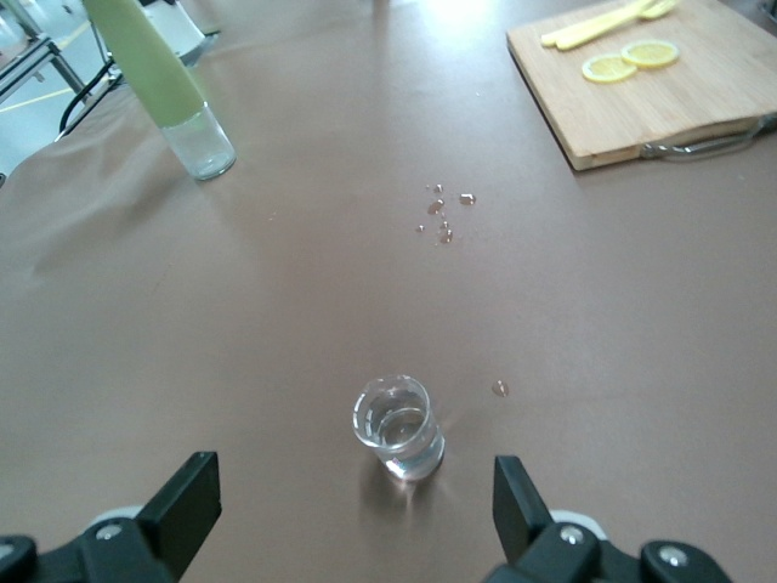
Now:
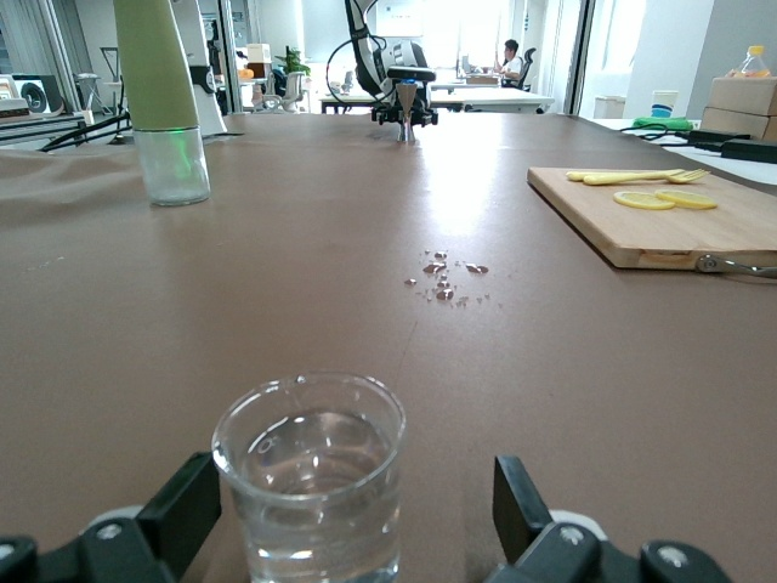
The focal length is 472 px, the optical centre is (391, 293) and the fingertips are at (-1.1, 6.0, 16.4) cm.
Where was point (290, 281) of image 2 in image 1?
[336, 249]
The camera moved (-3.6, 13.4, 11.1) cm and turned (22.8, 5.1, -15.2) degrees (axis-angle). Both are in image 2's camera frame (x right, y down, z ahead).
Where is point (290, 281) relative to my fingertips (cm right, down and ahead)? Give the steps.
Same point in image 1: (336, 249)
Lens distortion: small
With the camera's turn undone = (336, 249) rotated by (-22.8, -5.1, 15.2) degrees = (278, 420)
Parallax in y = 420 - 281 = 139 px
Pixels from centre = 420 - 293 = 127 px
Depth = (focal length * move down - pixels from centre * move ahead) / parallax = (472 * 13.4 - 127 * 11.1) / 139 = (6324.8 - 1409.7) / 139 = 4915.1 / 139 = 35.4 cm
Right of the camera = (x - centre x) * depth / focal length = (290 - 391) * 35.4 / 472 = -7.6 cm
Down from the camera = (y - centre y) * depth / focal length = (281 - 293) * 35.4 / 472 = -0.9 cm
Offset = (right, down, depth) - fingertips = (-7.6, -0.9, 35.4) - (-1.1, 6.0, 16.4) = (-6.5, -6.9, 19.0) cm
If I closed now, would that point be between the fingertips? no
